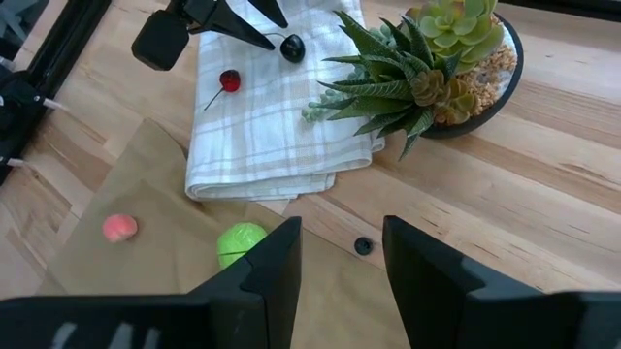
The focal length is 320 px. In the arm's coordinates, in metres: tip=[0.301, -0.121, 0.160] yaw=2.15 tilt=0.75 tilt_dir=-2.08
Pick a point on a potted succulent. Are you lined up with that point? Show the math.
Potted succulent: at (430, 83)
Where the gripper would land if lowered vertically: (410, 253)
Error right in the image ≈ 0.032 m
Error up in the image ≈ 0.090 m
Image right, in the arm's axes = (cos(yaw), sin(yaw)) = (cos(2.15), sin(2.15)) = (-0.547, 0.837)
Image up, in the arm's axes = (-sin(yaw), cos(yaw)) = (-0.837, -0.547)
Move = error right × image right + error up × image up = 0.032 × (-0.547, 0.837) + 0.090 × (-0.837, -0.547) = (-0.093, -0.022) m
New position = tip + move = (0.301, -0.121) + (-0.093, -0.022) = (0.208, -0.143) m
Distance to move = √((-0.093)² + (-0.022)²) = 0.096 m
Lined up (within 0.02 m)? 0.096 ≥ 0.02, so no
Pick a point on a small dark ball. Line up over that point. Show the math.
Small dark ball: at (292, 47)
Where the gripper would land if lowered vertically: (410, 253)
Error right in the image ≈ -0.090 m
Error up in the image ≈ 0.195 m
Image right, in the arm's axes = (cos(yaw), sin(yaw)) = (cos(2.15), sin(2.15)) = (-0.547, 0.837)
Image up, in the arm's axes = (-sin(yaw), cos(yaw)) = (-0.837, -0.547)
Move = error right × image right + error up × image up = -0.090 × (-0.547, 0.837) + 0.195 × (-0.837, -0.547) = (-0.114, -0.182) m
New position = tip + move = (0.301, -0.121) + (-0.114, -0.182) = (0.187, -0.303) m
Distance to move = √((-0.114)² + (-0.182)²) = 0.215 m
Lined up before moving (within 0.02 m)? 0.215 ≥ 0.02, so no
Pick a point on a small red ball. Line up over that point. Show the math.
Small red ball: at (229, 77)
Where the gripper would land if lowered vertically: (410, 253)
Error right in the image ≈ -0.166 m
Error up in the image ≈ 0.184 m
Image right, in the arm's axes = (cos(yaw), sin(yaw)) = (cos(2.15), sin(2.15)) = (-0.547, 0.837)
Image up, in the arm's axes = (-sin(yaw), cos(yaw)) = (-0.837, -0.547)
Move = error right × image right + error up × image up = -0.166 × (-0.547, 0.837) + 0.184 × (-0.837, -0.547) = (-0.063, -0.240) m
New position = tip + move = (0.301, -0.121) + (-0.063, -0.240) = (0.238, -0.361) m
Distance to move = √((-0.063)² + (-0.240)²) = 0.248 m
Lined up before moving (within 0.02 m)? 0.248 ≥ 0.02, so no
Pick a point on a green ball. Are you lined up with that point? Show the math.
Green ball: at (245, 234)
Where the gripper would land if lowered vertically: (410, 253)
Error right in the image ≈ -0.137 m
Error up in the image ≈ 0.018 m
Image right, in the arm's axes = (cos(yaw), sin(yaw)) = (cos(2.15), sin(2.15)) = (-0.547, 0.837)
Image up, in the arm's axes = (-sin(yaw), cos(yaw)) = (-0.837, -0.547)
Move = error right × image right + error up × image up = -0.137 × (-0.547, 0.837) + 0.018 × (-0.837, -0.547) = (0.060, -0.125) m
New position = tip + move = (0.301, -0.121) + (0.060, -0.125) = (0.361, -0.246) m
Distance to move = √(0.060² + (-0.125)²) = 0.139 m
Lined up (within 0.02 m)? 0.139 ≥ 0.02, so no
